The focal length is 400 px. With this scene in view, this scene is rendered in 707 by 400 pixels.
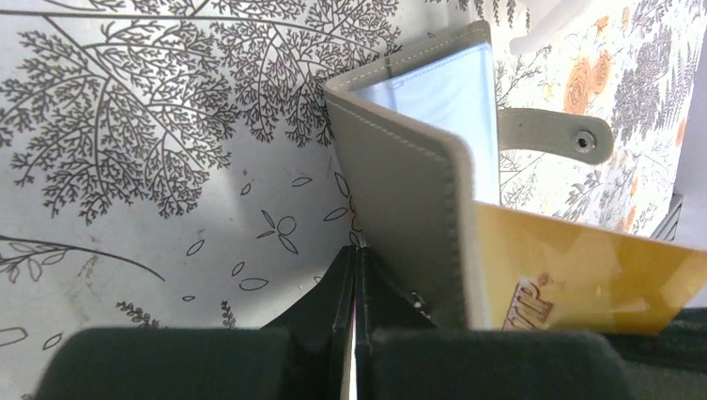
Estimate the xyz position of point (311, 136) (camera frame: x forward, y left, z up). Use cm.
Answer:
(13.0, 1.3, 2.0)

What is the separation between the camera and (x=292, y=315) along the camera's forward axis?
8.4 cm

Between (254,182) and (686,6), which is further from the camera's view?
(686,6)

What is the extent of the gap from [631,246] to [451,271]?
3.6 centimetres

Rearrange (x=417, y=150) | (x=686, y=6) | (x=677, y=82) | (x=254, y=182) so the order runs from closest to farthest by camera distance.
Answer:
(x=417, y=150) → (x=254, y=182) → (x=686, y=6) → (x=677, y=82)

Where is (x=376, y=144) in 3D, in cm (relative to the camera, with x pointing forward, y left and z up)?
(10.3, -0.6, 1.4)

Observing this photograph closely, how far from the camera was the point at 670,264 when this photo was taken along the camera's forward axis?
0.08 meters

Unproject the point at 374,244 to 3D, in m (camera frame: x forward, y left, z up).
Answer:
(0.137, -0.007, -0.015)

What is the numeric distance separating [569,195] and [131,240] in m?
0.29

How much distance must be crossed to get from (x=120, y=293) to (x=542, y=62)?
225 mm

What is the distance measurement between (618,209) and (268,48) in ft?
1.31

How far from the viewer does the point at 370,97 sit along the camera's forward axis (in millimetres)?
135

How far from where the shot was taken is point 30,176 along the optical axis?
85 millimetres

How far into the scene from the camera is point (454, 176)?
73 millimetres

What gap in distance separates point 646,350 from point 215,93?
0.12m

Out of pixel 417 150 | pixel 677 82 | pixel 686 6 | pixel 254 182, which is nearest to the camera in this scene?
pixel 417 150

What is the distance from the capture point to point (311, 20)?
4.74 inches

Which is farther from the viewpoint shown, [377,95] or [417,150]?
[377,95]

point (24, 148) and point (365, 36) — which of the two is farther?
point (365, 36)

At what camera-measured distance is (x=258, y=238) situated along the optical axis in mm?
125

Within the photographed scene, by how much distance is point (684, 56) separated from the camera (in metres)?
0.44

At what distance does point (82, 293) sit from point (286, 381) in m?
0.09

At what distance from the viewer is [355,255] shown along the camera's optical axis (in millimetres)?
132
